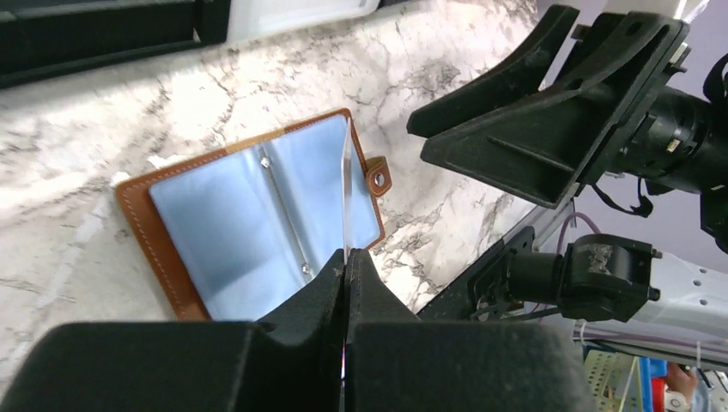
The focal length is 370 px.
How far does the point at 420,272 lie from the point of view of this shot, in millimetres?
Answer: about 343 mm
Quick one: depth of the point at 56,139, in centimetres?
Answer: about 15.1 cm
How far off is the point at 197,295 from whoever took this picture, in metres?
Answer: about 0.184 m
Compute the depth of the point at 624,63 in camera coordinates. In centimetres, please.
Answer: about 17.9 cm
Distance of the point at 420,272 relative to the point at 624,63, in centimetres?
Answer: about 22.2 cm
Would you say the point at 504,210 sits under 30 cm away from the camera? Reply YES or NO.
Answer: NO
